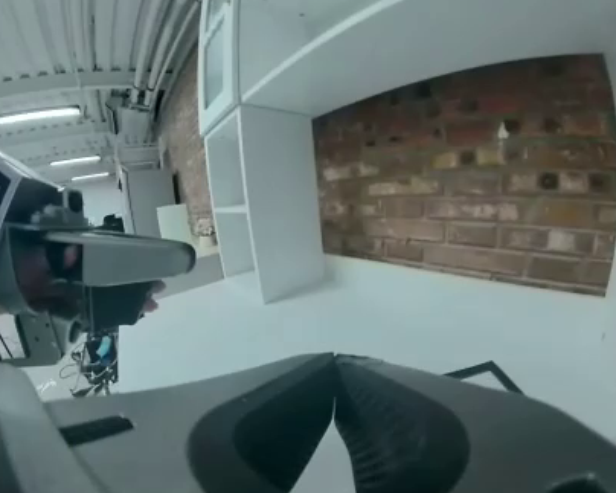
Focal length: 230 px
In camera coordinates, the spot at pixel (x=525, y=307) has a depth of 31.8 cm.
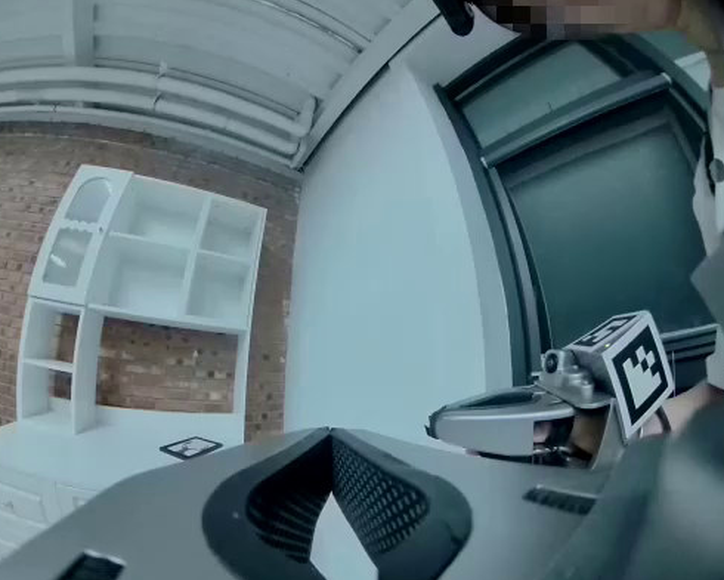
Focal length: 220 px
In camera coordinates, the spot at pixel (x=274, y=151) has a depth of 144.6 cm.
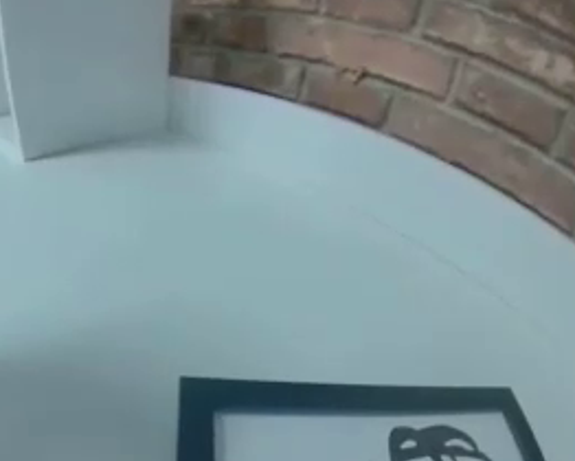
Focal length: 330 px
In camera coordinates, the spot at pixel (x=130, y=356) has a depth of 14.9 cm.
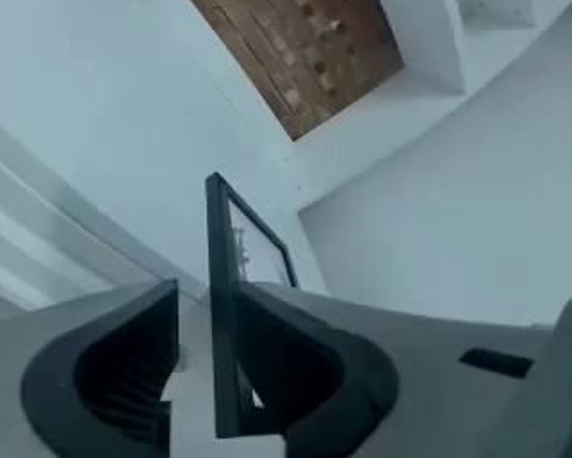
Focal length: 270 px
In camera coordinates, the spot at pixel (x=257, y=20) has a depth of 58.3 cm.
